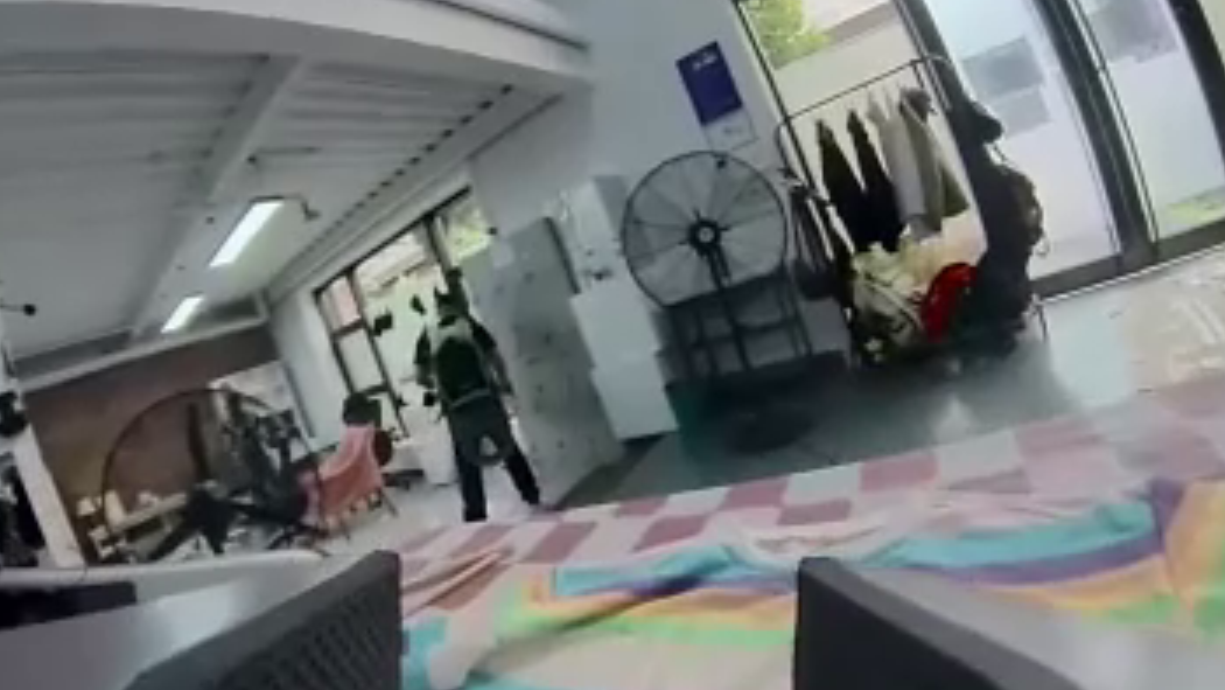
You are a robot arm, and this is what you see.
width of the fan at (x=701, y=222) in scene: 85 cm.
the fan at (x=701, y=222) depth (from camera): 242 cm.
